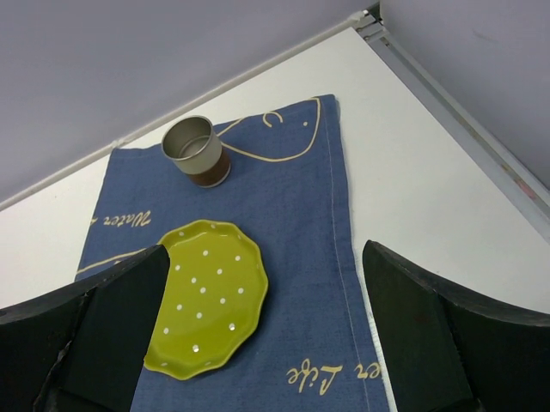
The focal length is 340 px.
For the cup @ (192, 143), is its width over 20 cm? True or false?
false
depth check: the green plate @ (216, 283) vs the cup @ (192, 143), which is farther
The cup, it's more distant.
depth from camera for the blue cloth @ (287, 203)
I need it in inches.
That's 17.8 in.
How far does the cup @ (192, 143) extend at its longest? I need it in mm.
My estimate is 103 mm.
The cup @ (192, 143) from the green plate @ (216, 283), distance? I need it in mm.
Around 211 mm, point to point.
